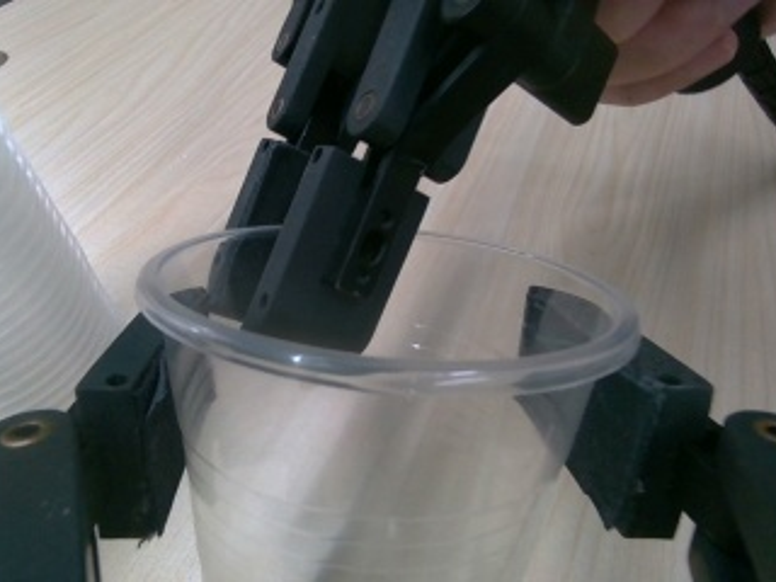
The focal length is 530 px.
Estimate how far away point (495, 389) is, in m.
0.06
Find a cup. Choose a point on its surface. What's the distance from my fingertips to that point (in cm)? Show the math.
Where the fingertips would meet: pixel (357, 326), depth ≈ 11.4 cm
Cup: pixel (379, 454), depth ≈ 6.1 cm
Ahead = object depth - fingertip depth = 6.1 - 11.4 = -5.3 cm
Right of the fingertips ≈ -0.2 cm
Down from the fingertips ≈ 1.2 cm
Total distance = √(ahead² + right² + down²) = √((-5.3)² + (-0.2)² + 1.2²) = 5.4 cm
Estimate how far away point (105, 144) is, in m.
0.30
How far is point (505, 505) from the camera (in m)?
0.07
